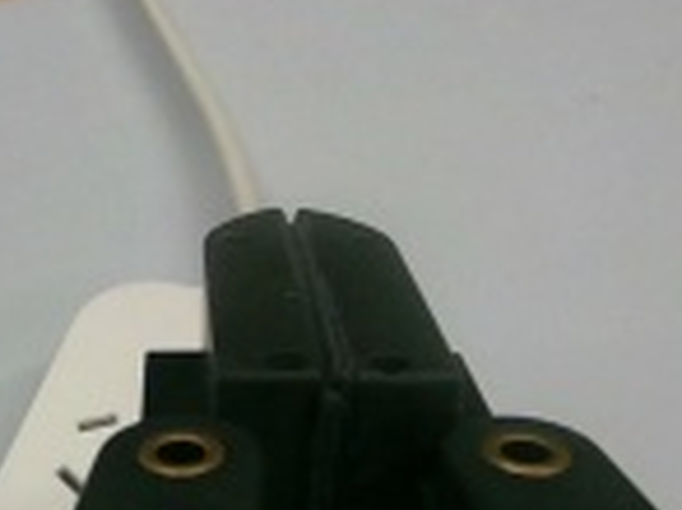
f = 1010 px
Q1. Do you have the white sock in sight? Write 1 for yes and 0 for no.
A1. 0

Q2. What's the camera depth reading for the spot at column 563, row 401?
A2. 24.3 centimeters

Q3. I want to know how far the spot at column 378, row 363 is from the spot at column 419, row 81.
A3. 25.8 centimeters

